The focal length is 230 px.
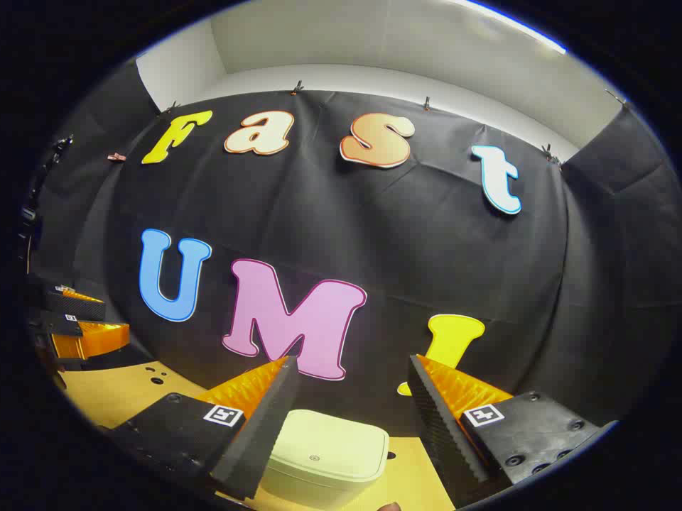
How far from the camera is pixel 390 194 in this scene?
1.800 ft

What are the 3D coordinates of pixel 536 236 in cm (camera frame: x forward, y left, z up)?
(49.2, -57.8, 7.1)

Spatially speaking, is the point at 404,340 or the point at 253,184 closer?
the point at 404,340

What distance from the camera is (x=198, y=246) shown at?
1.838 ft

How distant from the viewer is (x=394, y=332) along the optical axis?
512 mm

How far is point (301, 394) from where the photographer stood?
0.537 meters

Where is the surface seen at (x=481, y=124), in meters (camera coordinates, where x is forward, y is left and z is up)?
(0.561, -0.484, 0.538)

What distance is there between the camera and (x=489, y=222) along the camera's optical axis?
20.27 inches

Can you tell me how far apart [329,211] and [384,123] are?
0.383 metres

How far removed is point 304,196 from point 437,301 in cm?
45.1

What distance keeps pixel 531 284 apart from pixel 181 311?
3.448 ft

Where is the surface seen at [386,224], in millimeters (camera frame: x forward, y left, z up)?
(540, -108, 85)

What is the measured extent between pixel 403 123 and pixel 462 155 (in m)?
0.216

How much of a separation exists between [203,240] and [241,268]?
0.158 meters

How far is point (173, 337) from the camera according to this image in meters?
0.582

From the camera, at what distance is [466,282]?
500 millimetres

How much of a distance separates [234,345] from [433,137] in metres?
0.914

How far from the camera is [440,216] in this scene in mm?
530

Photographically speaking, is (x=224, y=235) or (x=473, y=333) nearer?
(x=473, y=333)

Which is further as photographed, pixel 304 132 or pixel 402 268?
pixel 304 132

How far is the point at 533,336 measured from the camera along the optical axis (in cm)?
45.4
